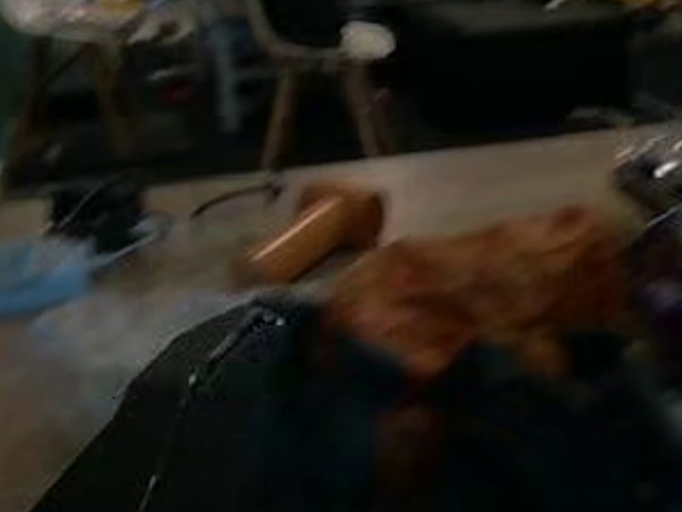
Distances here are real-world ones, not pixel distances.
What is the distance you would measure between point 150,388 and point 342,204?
52.9 centimetres

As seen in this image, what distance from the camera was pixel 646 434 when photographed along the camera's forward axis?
11.35 inches

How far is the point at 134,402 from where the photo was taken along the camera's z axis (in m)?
0.090

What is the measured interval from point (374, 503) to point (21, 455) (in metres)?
0.191

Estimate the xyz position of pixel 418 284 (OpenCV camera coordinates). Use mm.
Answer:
(34, 12, 407)

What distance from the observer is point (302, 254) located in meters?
0.583

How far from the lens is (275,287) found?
560mm

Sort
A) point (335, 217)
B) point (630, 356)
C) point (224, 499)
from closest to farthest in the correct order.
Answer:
point (224, 499) → point (630, 356) → point (335, 217)

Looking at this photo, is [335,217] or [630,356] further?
[335,217]

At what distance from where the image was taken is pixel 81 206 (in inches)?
24.91

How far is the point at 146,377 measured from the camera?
3.71 inches

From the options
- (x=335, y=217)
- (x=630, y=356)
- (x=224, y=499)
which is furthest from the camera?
(x=335, y=217)

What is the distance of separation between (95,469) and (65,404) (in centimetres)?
36.4

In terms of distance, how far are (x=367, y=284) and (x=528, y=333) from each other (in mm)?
73

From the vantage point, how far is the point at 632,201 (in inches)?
24.13

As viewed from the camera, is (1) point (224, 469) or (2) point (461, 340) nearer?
(1) point (224, 469)

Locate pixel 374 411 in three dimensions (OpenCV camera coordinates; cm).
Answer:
(1.2, 5.4, 33.5)

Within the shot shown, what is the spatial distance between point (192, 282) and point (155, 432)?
0.509 metres

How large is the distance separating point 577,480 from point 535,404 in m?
0.030

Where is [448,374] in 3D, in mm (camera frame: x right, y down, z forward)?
(40, 43, 345)

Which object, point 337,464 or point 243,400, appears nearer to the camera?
point 243,400

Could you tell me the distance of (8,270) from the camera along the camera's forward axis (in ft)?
1.953

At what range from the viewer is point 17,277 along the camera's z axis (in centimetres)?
58.7
